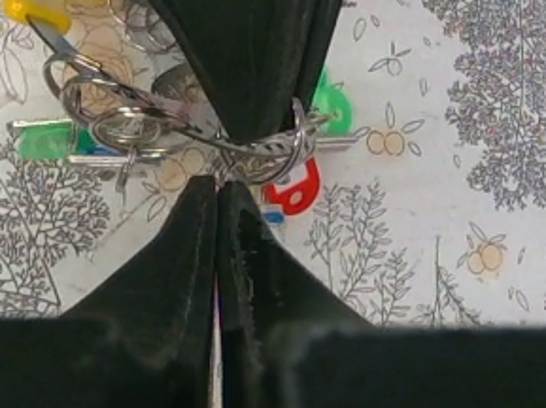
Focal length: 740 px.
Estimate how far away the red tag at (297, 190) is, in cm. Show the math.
True span ≈ 2.1 cm
Edges: (276, 204), (321, 176)
Span in the image = √((321 − 276)² + (204 − 176)²) = 53 px
Depth = focal length × true span / span in the image = 740 × 2.1 / 53 = 29.3 cm
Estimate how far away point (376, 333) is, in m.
0.034
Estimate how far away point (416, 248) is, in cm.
28.9
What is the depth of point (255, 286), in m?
0.090
